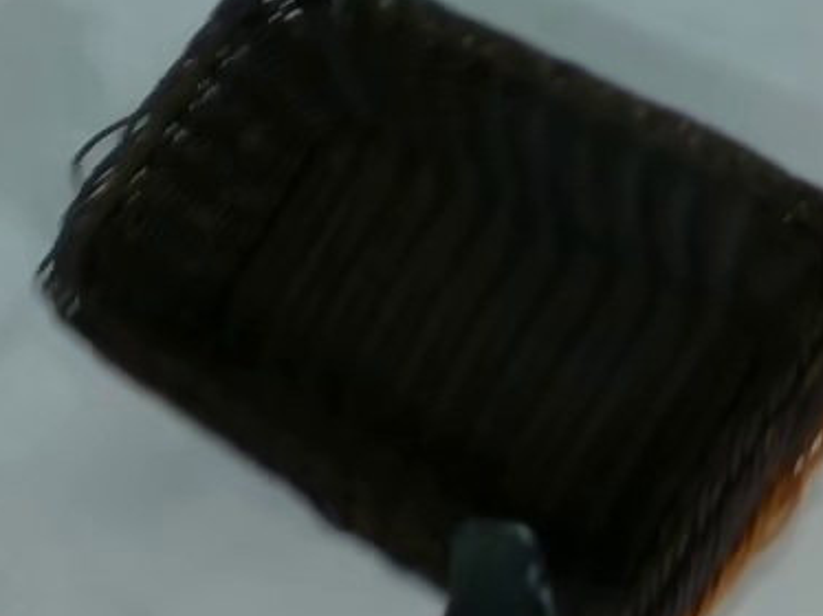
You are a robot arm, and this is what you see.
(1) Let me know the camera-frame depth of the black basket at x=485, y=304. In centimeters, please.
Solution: 64.1 centimeters from the camera.
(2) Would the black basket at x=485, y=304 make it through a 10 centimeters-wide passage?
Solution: Nope
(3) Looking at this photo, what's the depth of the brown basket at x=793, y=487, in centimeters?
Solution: 51.3 centimeters or so.
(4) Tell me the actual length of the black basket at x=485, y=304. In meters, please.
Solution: It comes to about 0.326 meters.
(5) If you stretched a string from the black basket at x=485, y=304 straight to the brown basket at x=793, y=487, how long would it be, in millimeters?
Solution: I'd say 178 millimeters.
